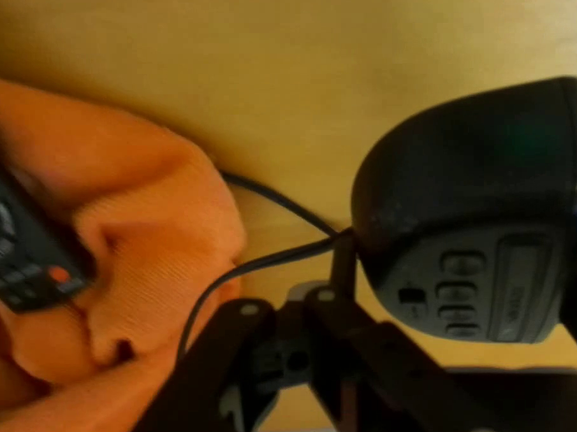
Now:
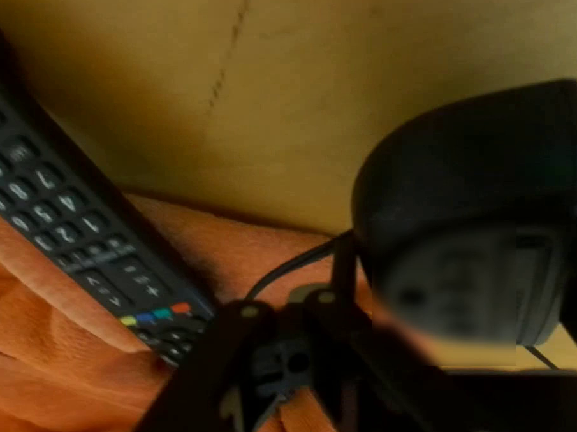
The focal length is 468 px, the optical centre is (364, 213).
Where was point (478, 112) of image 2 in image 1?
moved
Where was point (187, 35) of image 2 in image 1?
out of view
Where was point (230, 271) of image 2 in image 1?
[27, 137]
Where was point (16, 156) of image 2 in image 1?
out of view
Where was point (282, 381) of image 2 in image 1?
on the gripper
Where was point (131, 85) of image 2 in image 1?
out of view
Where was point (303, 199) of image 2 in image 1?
[102, 62]
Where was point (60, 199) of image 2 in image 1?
out of view
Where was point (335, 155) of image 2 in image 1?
[122, 4]
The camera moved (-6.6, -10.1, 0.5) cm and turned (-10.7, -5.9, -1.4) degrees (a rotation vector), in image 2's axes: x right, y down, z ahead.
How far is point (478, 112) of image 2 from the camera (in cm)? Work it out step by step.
Same point in image 1: it moved, so can't triangulate
Estimated depth: about 12.2 cm
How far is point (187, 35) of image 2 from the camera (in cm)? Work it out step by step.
Same point in image 1: out of view, so can't triangulate
Estimated depth: about 14.4 cm
